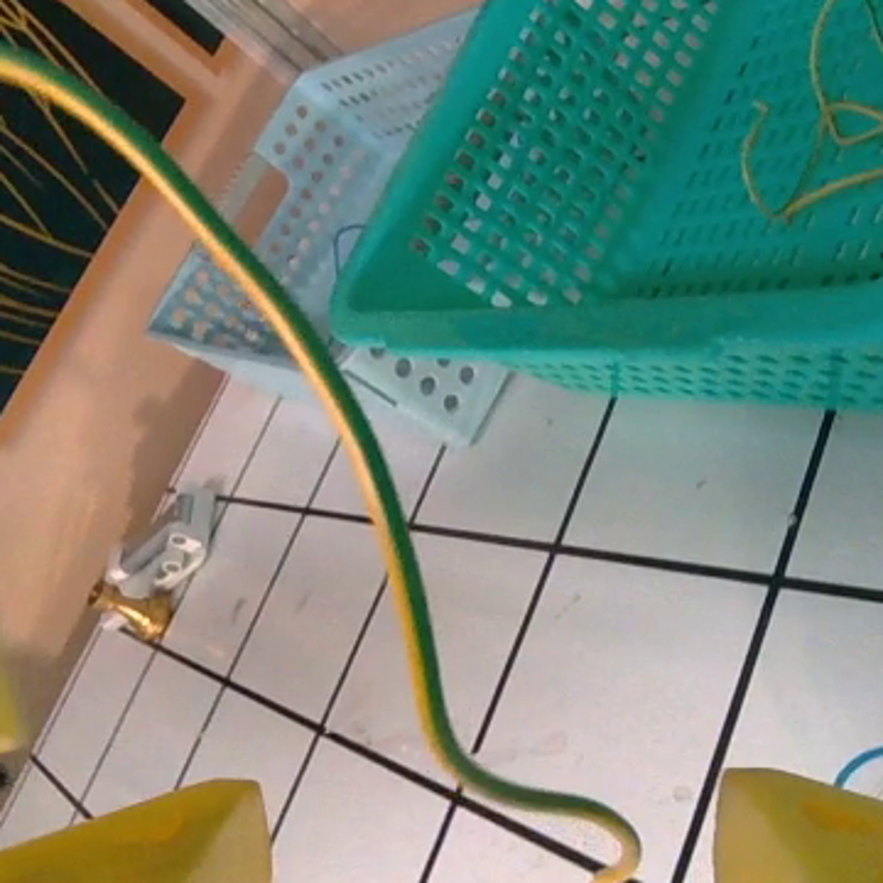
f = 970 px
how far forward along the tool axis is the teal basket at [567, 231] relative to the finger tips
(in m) 0.347 metres
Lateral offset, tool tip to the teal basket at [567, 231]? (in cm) right by 4.0 centimetres
